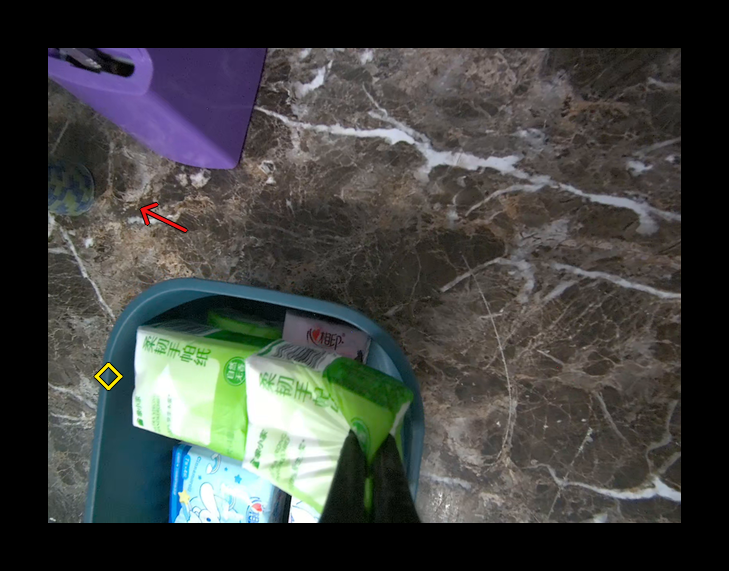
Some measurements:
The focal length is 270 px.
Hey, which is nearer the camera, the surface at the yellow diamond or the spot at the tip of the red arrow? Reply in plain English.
In the comparison between the surface at the yellow diamond and the spot at the tip of the red arrow, the closer to the camera is the surface at the yellow diamond.
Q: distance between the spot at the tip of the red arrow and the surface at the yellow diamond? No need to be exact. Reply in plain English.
Measured in 3D, the distance from the spot at the tip of the red arrow to the surface at the yellow diamond is 5 inches.
